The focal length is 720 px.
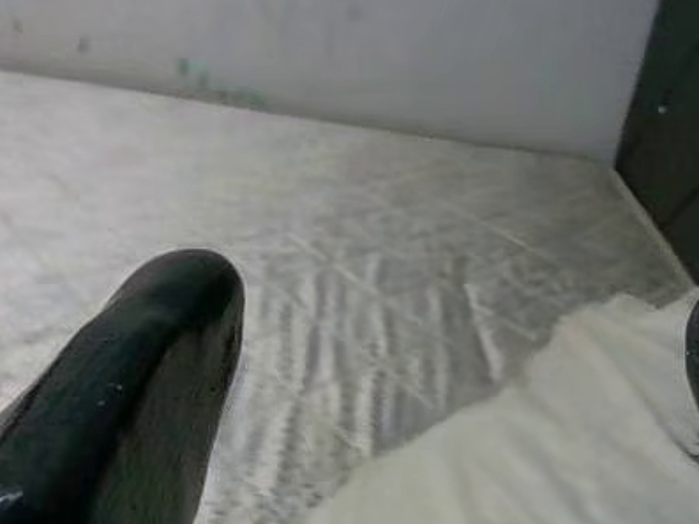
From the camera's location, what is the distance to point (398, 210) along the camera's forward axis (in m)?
1.05

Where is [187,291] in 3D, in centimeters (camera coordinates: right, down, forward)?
(-1.9, 0.4, 8.9)

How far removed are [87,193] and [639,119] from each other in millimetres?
898

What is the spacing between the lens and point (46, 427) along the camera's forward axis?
65 millimetres

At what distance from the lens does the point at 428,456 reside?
435 millimetres

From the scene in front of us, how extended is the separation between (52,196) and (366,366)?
1.639 ft

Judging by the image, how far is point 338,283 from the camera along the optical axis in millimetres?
851

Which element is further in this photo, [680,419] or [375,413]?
[375,413]

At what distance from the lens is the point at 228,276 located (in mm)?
102

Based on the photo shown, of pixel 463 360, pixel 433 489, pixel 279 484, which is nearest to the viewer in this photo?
pixel 433 489

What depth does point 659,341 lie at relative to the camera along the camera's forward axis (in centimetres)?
53.6

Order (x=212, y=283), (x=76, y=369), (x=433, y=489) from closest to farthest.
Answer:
(x=76, y=369) → (x=212, y=283) → (x=433, y=489)

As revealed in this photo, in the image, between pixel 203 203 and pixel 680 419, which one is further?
pixel 203 203

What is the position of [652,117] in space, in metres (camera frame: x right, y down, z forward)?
(0.510, -0.245, 1.161)

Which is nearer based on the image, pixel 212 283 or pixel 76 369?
pixel 76 369

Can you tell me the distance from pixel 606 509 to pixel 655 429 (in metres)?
0.08

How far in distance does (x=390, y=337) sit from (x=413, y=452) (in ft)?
1.05

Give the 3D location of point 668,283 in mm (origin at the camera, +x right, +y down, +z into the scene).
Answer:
(434, 29, 939)

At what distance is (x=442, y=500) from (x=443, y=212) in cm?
70.3

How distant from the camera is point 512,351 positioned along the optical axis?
77.1 centimetres

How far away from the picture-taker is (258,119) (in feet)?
4.32

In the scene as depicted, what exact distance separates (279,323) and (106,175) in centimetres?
41.6

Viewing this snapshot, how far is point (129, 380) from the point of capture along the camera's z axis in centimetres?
7.1
